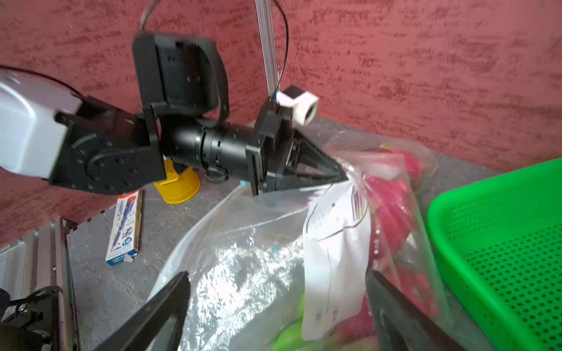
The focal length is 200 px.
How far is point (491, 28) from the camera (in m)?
0.328
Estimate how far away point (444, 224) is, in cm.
26.9
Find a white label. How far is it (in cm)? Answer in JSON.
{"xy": [335, 237], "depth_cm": 15.3}
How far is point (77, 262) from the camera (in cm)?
38.4
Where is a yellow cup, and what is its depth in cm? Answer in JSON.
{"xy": [177, 188], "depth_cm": 44.0}
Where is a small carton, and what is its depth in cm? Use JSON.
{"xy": [125, 227], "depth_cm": 41.2}
